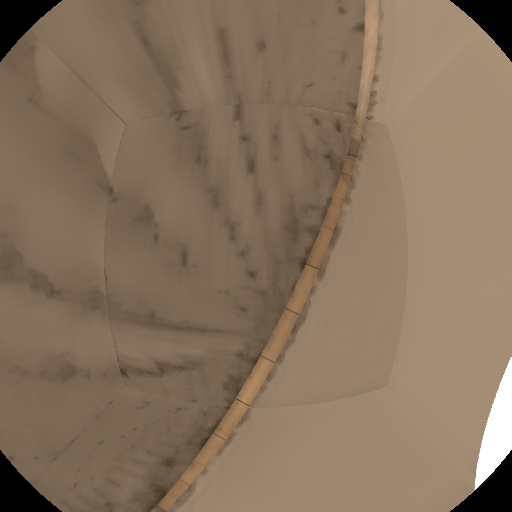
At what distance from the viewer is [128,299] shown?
0.299 ft

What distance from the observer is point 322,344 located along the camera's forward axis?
0.266 feet

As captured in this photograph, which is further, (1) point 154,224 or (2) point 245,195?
(2) point 245,195

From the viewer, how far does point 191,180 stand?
104mm

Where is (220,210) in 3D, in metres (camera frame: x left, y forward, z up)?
(0.027, 0.145, 0.035)

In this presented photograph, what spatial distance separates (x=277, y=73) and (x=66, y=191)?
18.5 cm

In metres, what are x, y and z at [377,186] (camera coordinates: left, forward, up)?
(-0.070, 0.091, 0.040)

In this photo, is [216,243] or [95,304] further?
[216,243]

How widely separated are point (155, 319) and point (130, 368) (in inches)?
1.81

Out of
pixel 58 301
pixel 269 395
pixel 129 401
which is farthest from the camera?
pixel 269 395

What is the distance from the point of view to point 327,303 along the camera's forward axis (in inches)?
5.24

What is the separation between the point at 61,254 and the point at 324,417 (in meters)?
0.101

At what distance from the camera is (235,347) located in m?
0.376

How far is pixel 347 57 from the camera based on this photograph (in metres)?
0.323

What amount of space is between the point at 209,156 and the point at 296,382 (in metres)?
0.143

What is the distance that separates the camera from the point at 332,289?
0.140m

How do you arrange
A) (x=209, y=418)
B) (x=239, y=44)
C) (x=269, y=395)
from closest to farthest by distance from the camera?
(x=239, y=44), (x=269, y=395), (x=209, y=418)

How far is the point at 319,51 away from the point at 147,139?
31.1 centimetres

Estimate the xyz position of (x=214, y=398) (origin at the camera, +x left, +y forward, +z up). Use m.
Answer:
(0.111, 0.412, -0.381)

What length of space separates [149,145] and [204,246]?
88 mm

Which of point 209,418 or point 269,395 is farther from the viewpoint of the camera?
point 209,418

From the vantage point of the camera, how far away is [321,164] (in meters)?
0.469

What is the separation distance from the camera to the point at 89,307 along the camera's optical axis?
0.220 ft
